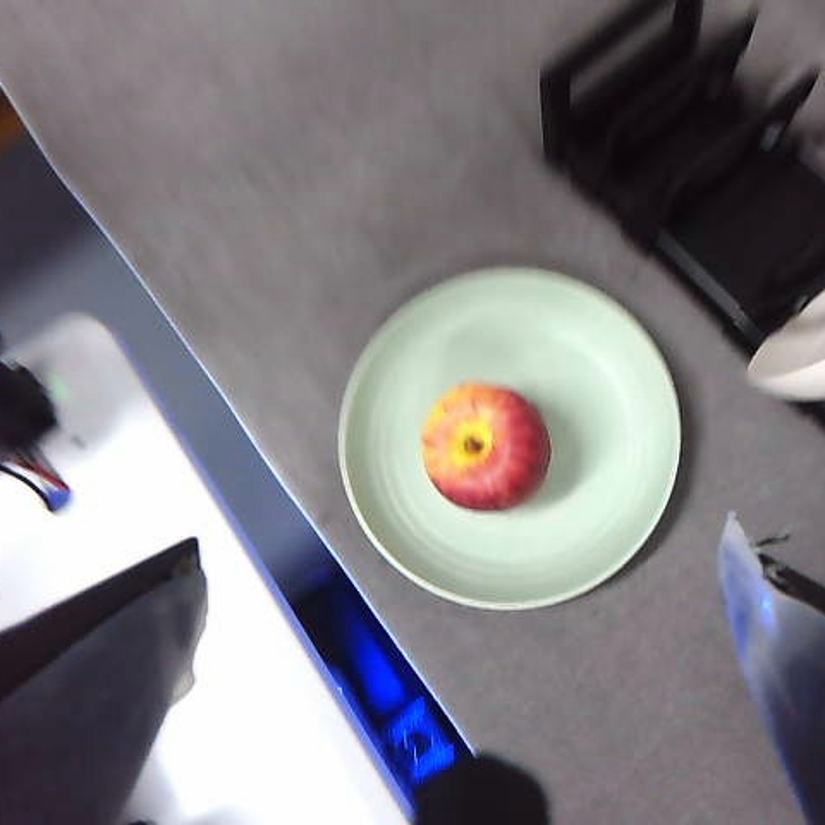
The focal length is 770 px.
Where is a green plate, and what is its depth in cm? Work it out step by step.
Position in the image: (530, 330)
Edges: (339, 438), (679, 438)
Size in the image = 679 - 339 = 340 px
True size ≈ 19.9 cm
Depth = focal length × true size / size in the image = 770 × 19.9 / 340 = 45.1 cm
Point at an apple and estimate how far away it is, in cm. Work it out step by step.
Position in the image: (483, 437)
Edges: (423, 446), (549, 446)
Size in the image = 549 - 423 = 126 px
True size ≈ 6.8 cm
Depth = focal length × true size / size in the image = 770 × 6.8 / 126 = 41.6 cm
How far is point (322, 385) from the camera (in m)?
0.500
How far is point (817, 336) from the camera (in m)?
0.364
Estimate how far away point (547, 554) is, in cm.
44.6
